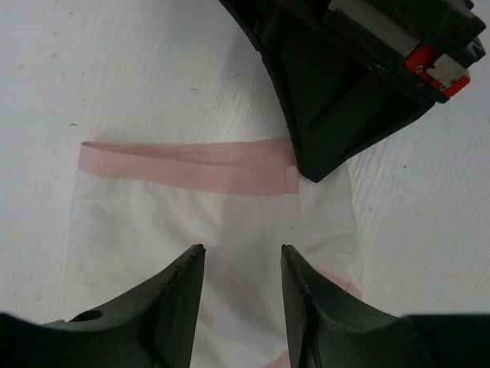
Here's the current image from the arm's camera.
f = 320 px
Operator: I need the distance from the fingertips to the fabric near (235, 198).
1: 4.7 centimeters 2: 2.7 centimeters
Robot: 1
